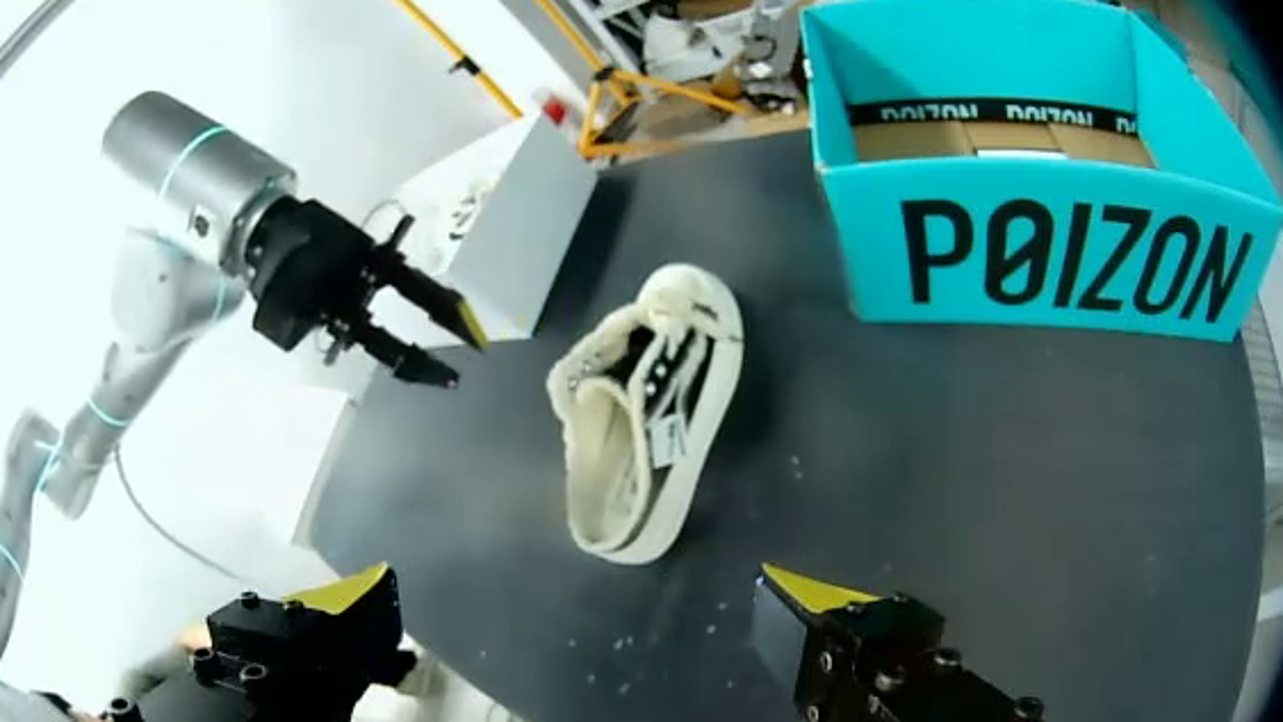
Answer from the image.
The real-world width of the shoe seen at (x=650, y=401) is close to 5.5 in.
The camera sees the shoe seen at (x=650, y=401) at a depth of 13.0 in.
